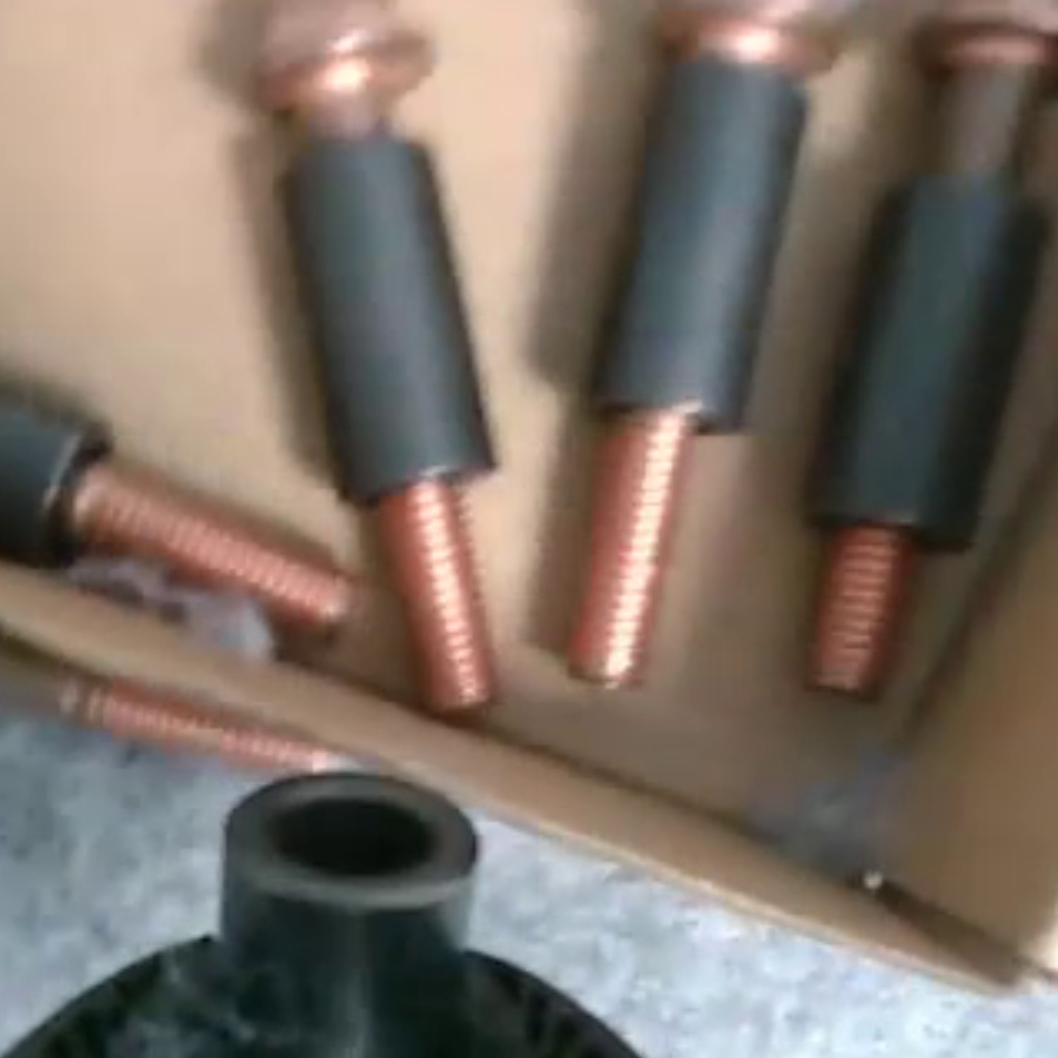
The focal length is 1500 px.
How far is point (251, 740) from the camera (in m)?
0.163
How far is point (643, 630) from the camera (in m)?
0.160
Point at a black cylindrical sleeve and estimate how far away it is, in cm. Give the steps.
Location: (360, 194)
Edges: (348, 136), (418, 482)
Apparent size = √((418 − 348)² + (482 − 136)²) = 353 px
Real size ≈ 3.5 cm
Depth = focal length × real size / apparent size = 1500 × 3.5 / 353 = 14.9 cm
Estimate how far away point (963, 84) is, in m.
0.152
